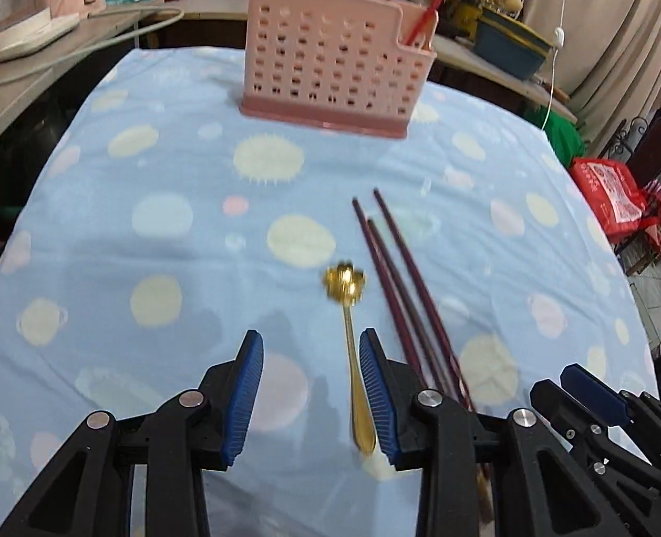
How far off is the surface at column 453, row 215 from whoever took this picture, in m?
0.278 meters
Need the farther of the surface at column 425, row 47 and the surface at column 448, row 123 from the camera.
the surface at column 448, row 123
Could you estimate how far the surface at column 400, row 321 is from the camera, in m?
0.207 meters
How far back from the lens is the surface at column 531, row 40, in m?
0.524 meters
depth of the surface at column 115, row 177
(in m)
0.225 meters
